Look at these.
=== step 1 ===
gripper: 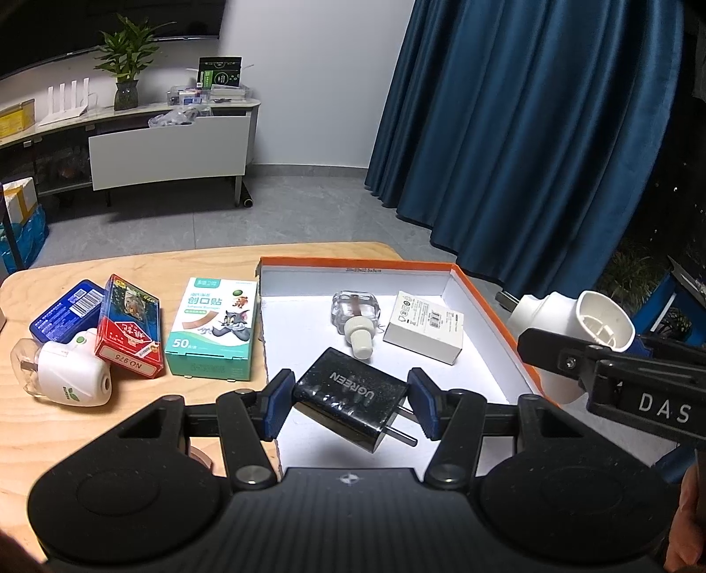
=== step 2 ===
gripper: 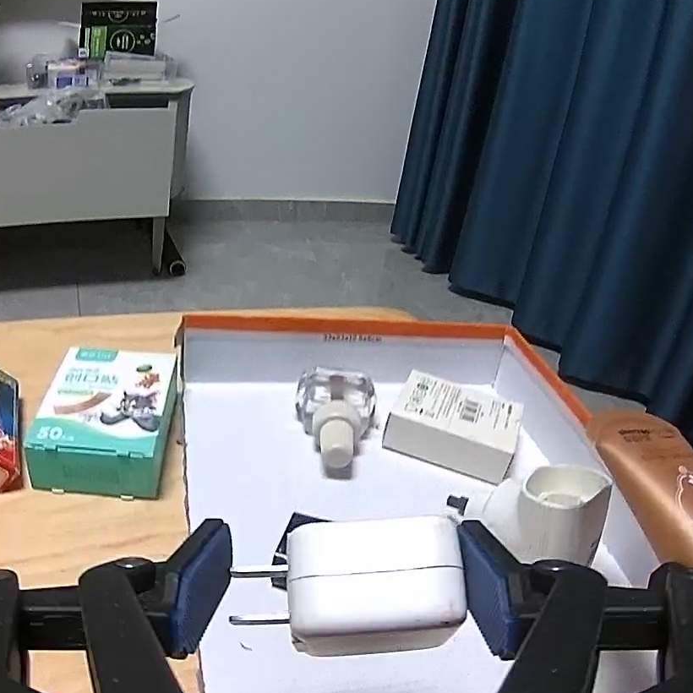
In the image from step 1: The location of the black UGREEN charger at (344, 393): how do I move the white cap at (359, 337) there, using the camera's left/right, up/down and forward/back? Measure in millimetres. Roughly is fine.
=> 10 mm left, 6 mm down and 152 mm back
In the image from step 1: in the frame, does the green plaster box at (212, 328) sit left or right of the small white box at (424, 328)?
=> Left
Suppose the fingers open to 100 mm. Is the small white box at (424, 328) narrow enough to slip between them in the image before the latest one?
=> Yes
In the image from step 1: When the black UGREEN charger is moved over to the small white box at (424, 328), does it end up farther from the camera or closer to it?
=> Farther
